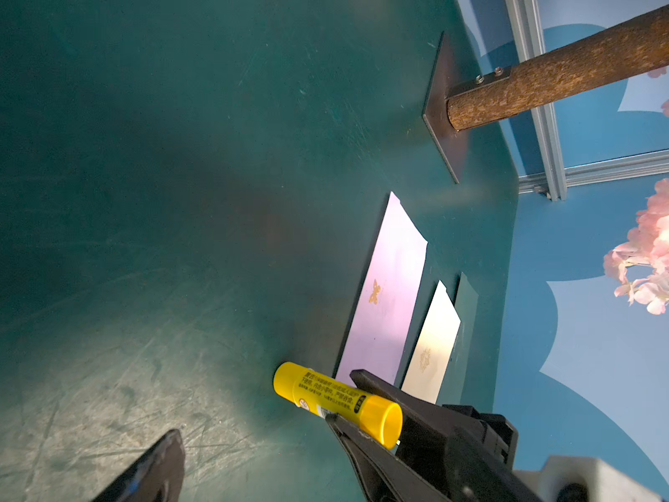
Sideways adjustment for the glue stick? Right 11 millimeters.
I want to know how far the glue stick is from the camera. 183 millimeters.
